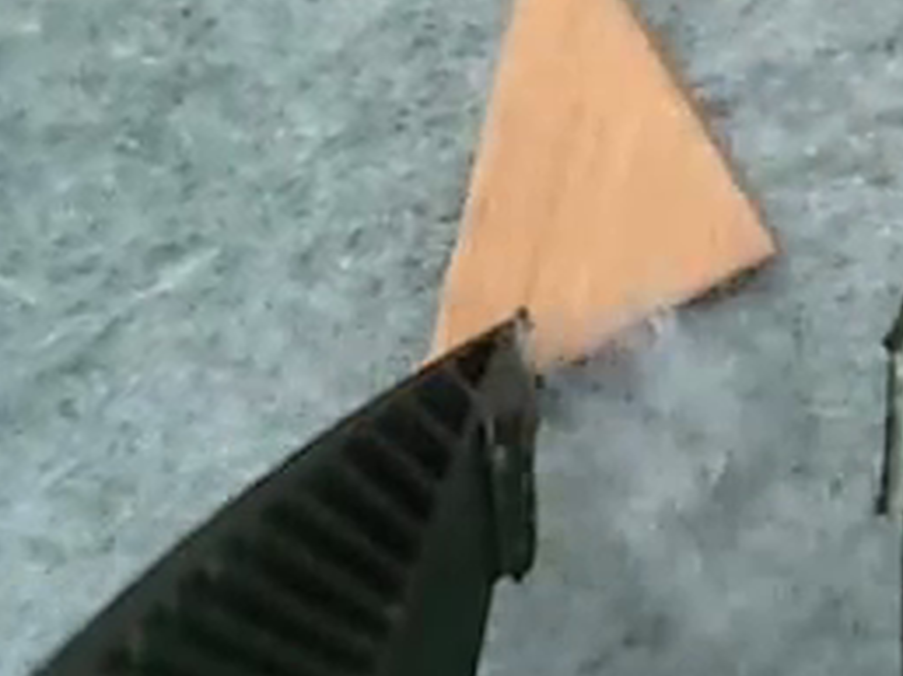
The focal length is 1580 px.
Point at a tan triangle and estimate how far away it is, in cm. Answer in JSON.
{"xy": [593, 155], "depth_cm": 12.9}
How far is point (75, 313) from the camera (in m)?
0.138
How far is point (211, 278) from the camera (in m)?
0.136
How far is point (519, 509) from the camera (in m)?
0.124
